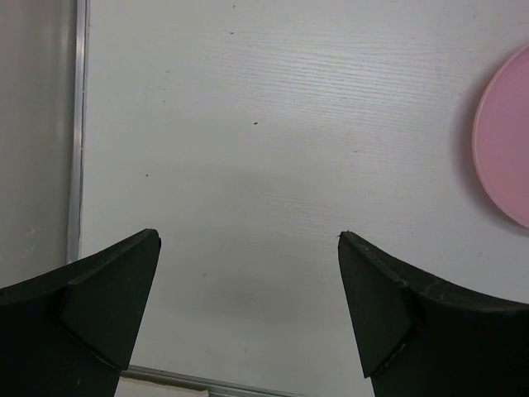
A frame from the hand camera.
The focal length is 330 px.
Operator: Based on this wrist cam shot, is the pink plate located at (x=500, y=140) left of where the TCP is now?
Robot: No.
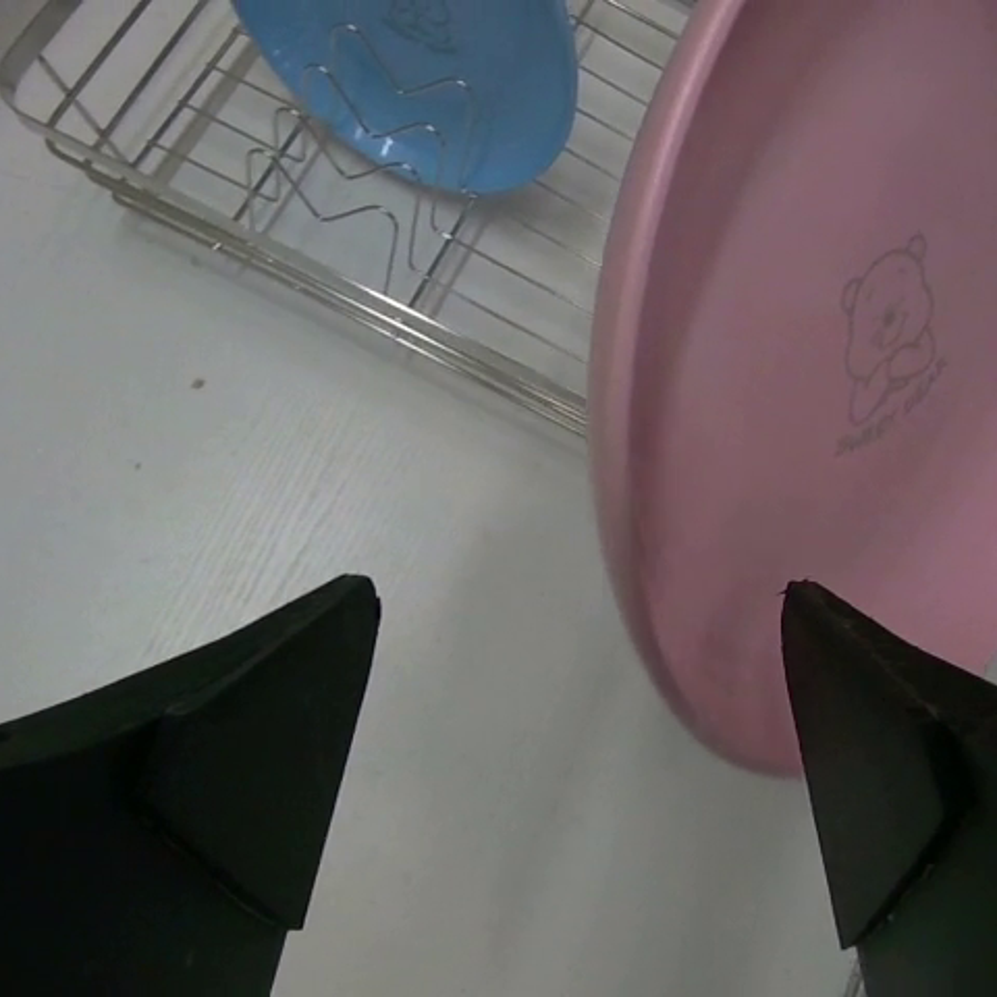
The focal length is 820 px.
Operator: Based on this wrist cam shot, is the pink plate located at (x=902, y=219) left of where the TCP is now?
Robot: No.
